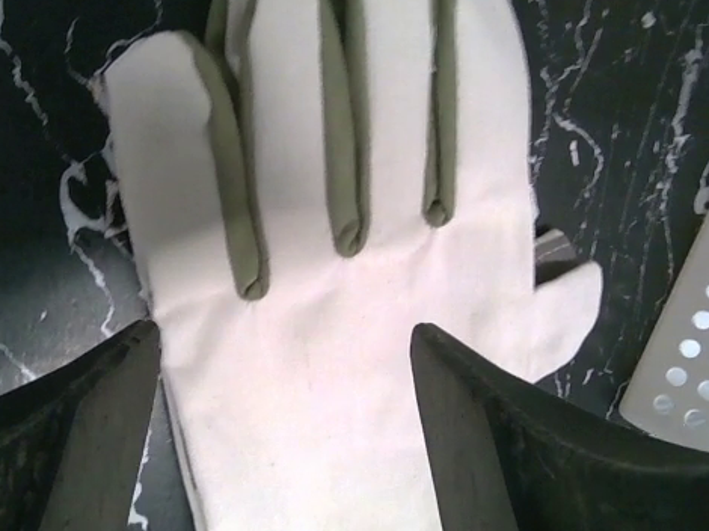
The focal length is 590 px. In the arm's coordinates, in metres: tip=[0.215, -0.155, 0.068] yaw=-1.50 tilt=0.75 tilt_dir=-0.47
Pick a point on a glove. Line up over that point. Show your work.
Glove: at (314, 216)
Where the gripper would land: (228, 290)
Offset right in the picture: about 0.029 m
Offset up in the picture: about 0.021 m
Picture right, in the arm's axes = (cos(yaw), sin(yaw)) = (cos(-1.50), sin(-1.50)) = (0.071, -0.997)
Picture up, in the arm's axes = (-sin(yaw), cos(yaw)) = (0.997, 0.071)
Move = offset right * picture right + offset up * picture up = 0.029 * (0.071, -0.997) + 0.021 * (0.997, 0.071) = (0.023, -0.027) m
New position = tip + move = (0.215, -0.155) + (0.023, -0.027) = (0.238, -0.182) m
Length of the move = sqrt(0.023^2 + (-0.027)^2) = 0.035 m
Lined up already (within 0.02 m)? 0.035 >= 0.02, so no
